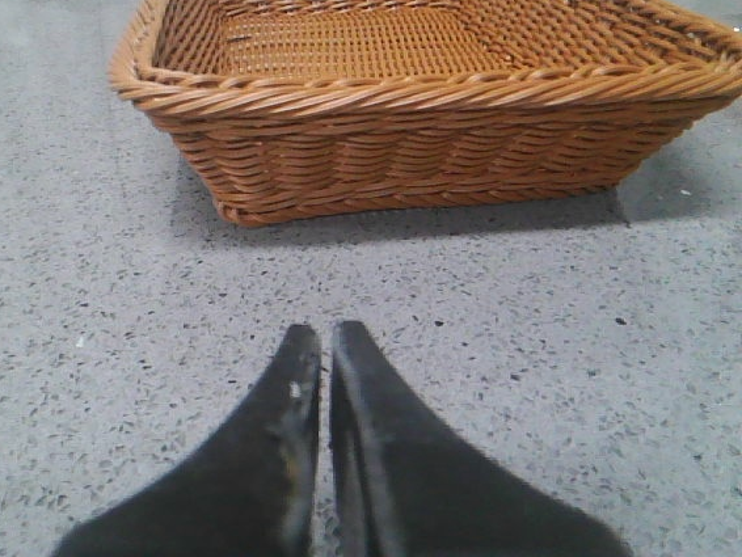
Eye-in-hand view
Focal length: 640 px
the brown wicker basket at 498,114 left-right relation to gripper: right
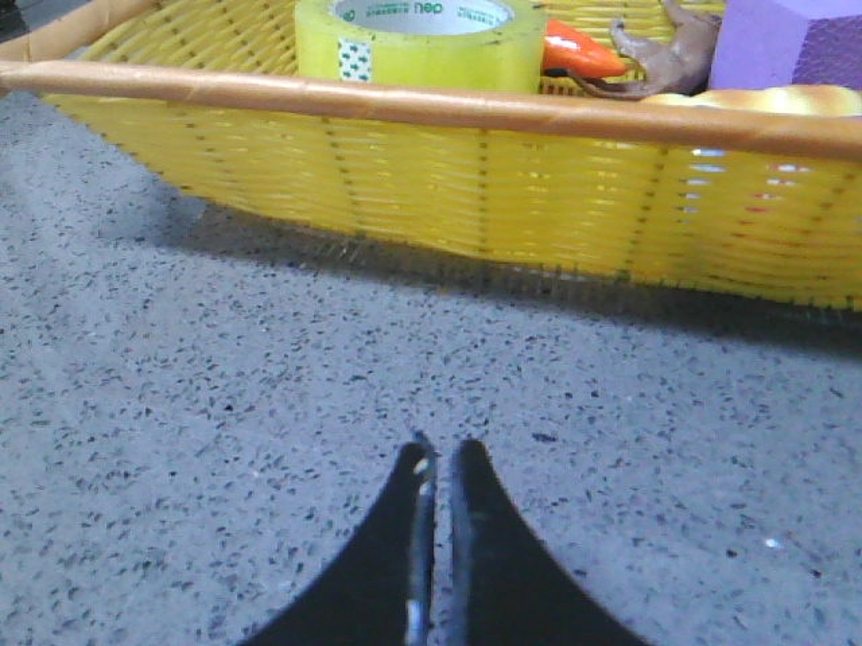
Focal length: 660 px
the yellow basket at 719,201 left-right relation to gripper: right
